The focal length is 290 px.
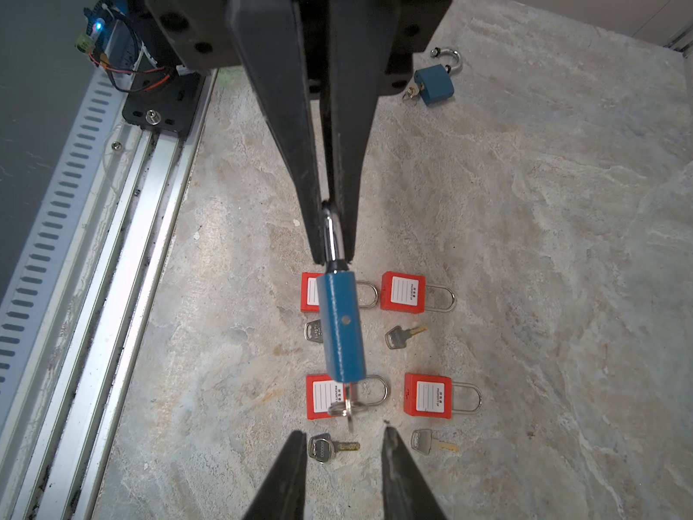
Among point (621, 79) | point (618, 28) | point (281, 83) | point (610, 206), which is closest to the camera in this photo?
point (281, 83)

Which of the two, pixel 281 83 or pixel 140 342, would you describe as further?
pixel 140 342

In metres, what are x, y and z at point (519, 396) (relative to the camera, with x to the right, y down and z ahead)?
(0.201, 0.149, 0.338)

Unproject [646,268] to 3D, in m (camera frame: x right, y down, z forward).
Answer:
(0.408, 0.012, 0.413)

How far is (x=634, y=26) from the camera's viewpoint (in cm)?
56.7

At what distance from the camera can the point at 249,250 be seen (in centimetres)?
32.8

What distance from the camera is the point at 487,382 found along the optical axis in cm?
33.5

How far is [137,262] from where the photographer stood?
0.997 feet

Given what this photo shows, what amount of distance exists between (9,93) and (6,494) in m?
0.384

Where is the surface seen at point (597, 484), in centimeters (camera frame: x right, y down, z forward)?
(28.6, 23.9, 32.7)

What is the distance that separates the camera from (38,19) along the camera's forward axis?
13.86 inches

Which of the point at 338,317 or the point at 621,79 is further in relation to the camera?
the point at 621,79

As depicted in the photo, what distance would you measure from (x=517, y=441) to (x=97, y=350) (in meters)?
0.457

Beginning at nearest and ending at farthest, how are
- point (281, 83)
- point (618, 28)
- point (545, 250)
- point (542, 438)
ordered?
point (281, 83), point (542, 438), point (545, 250), point (618, 28)

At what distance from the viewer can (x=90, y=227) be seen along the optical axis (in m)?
0.303

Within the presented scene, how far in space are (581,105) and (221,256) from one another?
0.554 meters

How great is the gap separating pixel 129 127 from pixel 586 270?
1.931ft

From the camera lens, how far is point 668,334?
1.289ft

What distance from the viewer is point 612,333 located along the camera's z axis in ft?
1.245

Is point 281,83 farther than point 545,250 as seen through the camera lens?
No

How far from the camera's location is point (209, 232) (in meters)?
0.326

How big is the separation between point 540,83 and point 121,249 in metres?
0.602

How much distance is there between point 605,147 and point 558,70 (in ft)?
0.427
